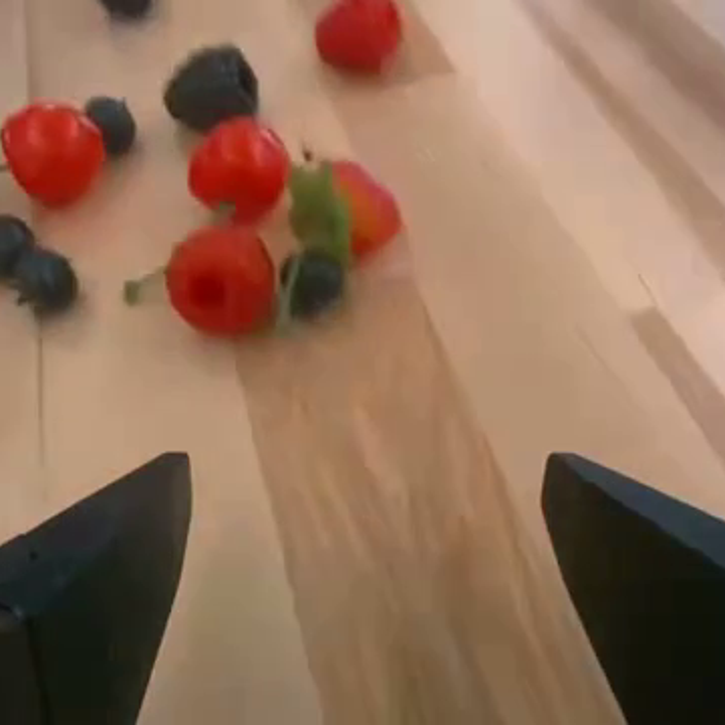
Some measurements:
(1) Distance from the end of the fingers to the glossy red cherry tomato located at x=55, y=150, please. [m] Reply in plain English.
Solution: The distance from the fingertips to the glossy red cherry tomato located at x=55, y=150 is 0.12 metres.
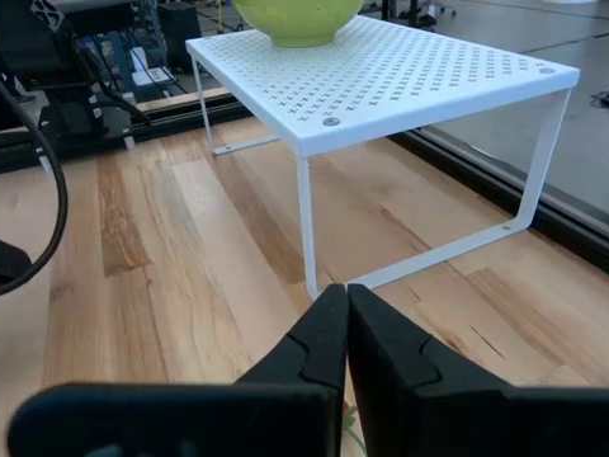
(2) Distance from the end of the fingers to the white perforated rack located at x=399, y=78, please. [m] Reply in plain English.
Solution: The distance from the fingertips to the white perforated rack located at x=399, y=78 is 0.24 metres.
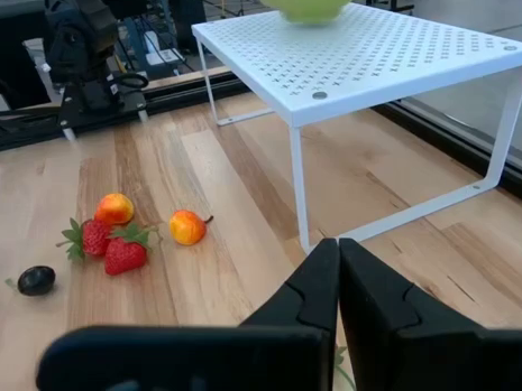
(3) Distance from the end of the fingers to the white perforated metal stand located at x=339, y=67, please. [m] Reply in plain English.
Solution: The distance from the fingertips to the white perforated metal stand located at x=339, y=67 is 0.21 metres.
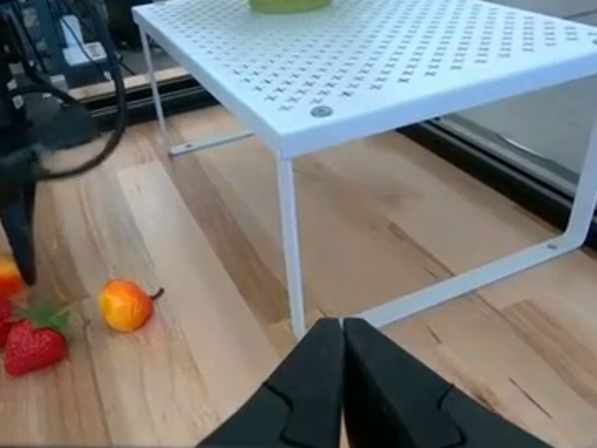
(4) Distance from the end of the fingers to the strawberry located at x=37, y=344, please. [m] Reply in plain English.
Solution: The distance from the fingertips to the strawberry located at x=37, y=344 is 0.25 metres.
